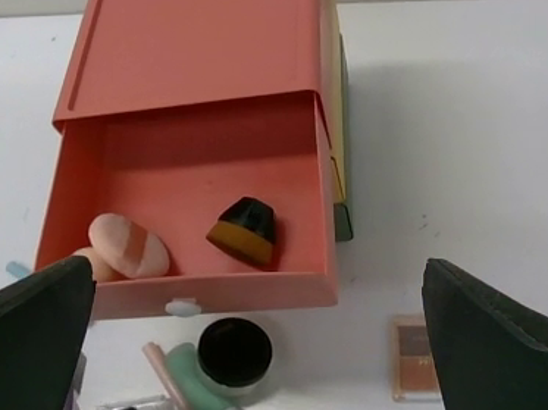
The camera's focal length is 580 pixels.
Point to the round black pot. Answer: x=234, y=353
How far back from the lens is the open coral drawer at x=191, y=163? Use a full sentence. Answer: The range from the camera to the open coral drawer at x=191, y=163 is 43.0 cm.
